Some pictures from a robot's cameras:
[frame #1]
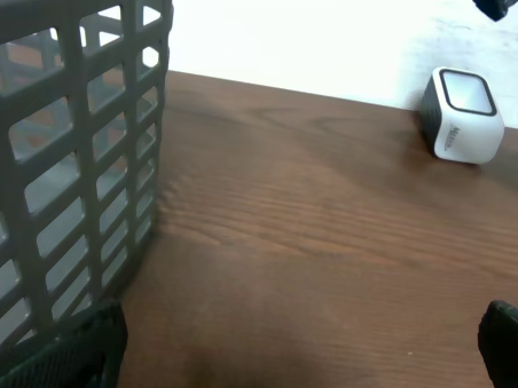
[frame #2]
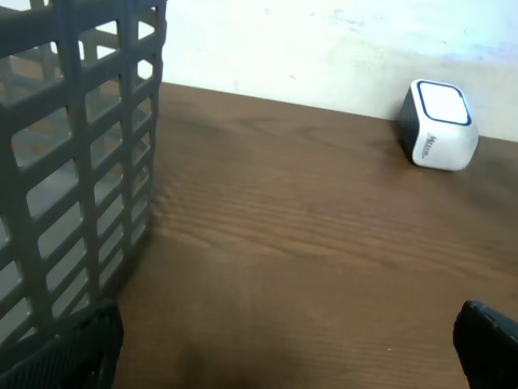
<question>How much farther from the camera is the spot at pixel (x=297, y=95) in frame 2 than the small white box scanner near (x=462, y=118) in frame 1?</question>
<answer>5.7 inches</answer>
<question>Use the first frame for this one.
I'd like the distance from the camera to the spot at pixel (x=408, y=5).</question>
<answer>~19.4 inches</answer>
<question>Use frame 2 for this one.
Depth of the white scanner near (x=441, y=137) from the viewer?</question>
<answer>~17.6 inches</answer>
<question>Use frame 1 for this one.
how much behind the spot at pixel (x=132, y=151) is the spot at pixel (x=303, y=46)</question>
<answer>~13.5 inches</answer>
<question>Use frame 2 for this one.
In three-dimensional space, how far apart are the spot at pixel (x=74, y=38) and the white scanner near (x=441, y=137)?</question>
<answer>~17.5 inches</answer>
